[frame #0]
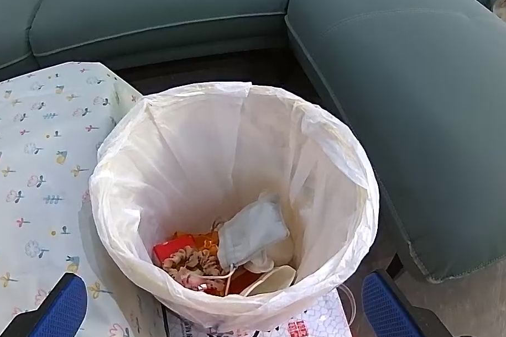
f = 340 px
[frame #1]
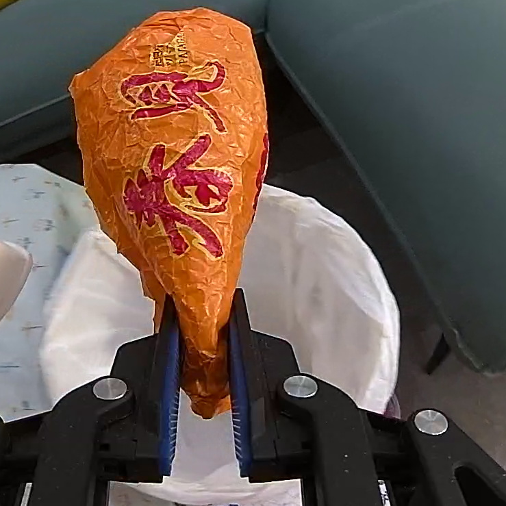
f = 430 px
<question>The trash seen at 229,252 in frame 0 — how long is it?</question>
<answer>3.8 inches.</answer>
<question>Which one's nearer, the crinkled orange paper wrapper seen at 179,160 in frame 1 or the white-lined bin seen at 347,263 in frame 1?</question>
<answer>the crinkled orange paper wrapper</answer>
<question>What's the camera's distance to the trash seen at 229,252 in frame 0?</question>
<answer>Approximately 16.0 inches.</answer>
